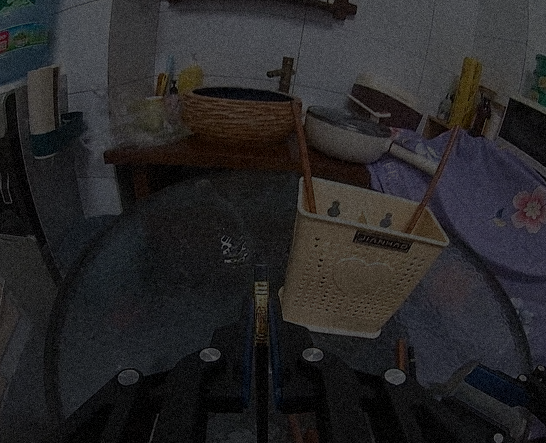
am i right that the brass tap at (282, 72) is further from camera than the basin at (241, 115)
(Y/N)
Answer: Y
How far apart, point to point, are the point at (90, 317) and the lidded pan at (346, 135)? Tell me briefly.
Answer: approx 71.7 cm
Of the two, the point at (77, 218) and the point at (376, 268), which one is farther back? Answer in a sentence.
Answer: The point at (77, 218) is further away.
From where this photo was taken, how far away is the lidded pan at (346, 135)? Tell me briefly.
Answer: Somewhere near 70.3 cm.
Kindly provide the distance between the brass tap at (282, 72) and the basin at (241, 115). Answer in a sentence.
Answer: It's about 37.7 cm.
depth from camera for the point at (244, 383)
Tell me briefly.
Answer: 7.0 cm.
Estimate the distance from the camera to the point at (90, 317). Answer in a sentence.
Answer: The depth is 24.6 cm.
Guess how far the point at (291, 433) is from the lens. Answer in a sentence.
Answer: I'd estimate 18.6 cm.
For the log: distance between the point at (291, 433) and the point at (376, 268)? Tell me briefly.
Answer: Around 17.3 cm, point to point.
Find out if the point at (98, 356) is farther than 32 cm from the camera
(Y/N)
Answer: N
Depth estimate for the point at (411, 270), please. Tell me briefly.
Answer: Close to 22.0 cm.
